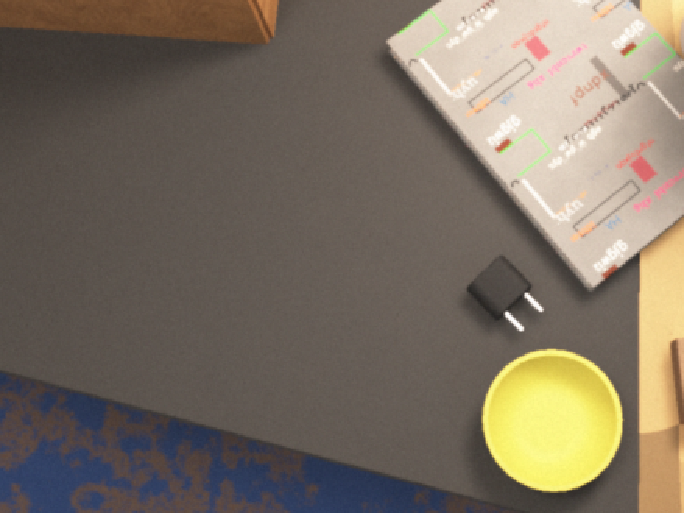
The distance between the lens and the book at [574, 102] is 75.1 cm.
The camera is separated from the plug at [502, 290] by 73.0 cm.
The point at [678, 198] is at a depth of 72.9 cm.
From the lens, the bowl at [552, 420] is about 72.4 cm away.
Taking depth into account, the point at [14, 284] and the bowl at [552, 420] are 38.8 cm apart.
